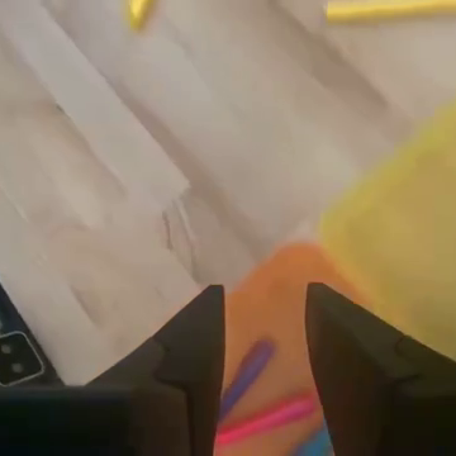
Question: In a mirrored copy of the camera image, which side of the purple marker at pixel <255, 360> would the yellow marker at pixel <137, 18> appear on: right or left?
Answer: Right.

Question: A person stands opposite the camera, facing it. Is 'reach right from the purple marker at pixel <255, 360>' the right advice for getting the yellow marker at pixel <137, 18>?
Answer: Yes.

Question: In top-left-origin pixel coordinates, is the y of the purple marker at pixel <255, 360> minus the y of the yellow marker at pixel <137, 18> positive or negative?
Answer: Positive.

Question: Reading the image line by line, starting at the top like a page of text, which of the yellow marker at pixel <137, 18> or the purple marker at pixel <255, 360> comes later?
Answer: The purple marker.

